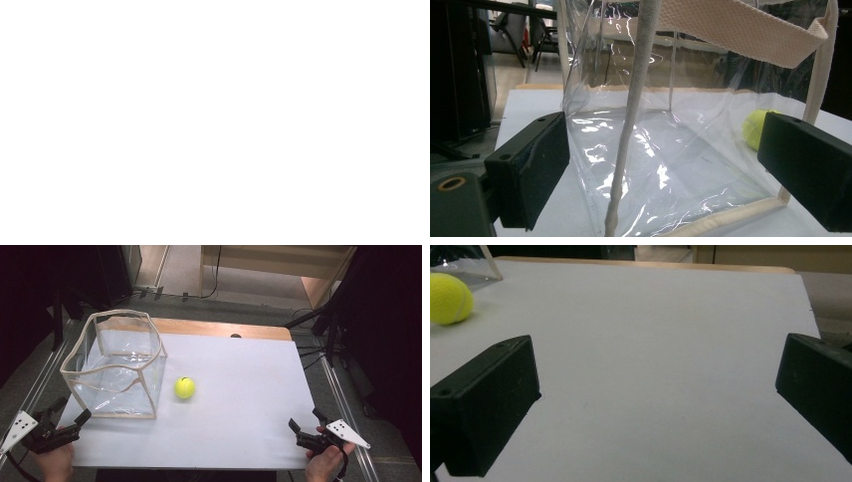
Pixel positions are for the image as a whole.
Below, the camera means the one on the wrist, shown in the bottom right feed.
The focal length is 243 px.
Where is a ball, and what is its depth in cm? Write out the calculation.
Position in the image: (440, 298)
Endpoints: (440, 273), (440, 324)
Span in pixels = 324 - 273 = 51 px
Physical span: about 6.6 cm
Distance = focal length * physical span / span in pixels = 243 * 6.6 / 51 = 31.4 cm
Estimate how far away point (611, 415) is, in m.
0.185
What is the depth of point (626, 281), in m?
0.413
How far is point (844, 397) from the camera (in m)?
0.065
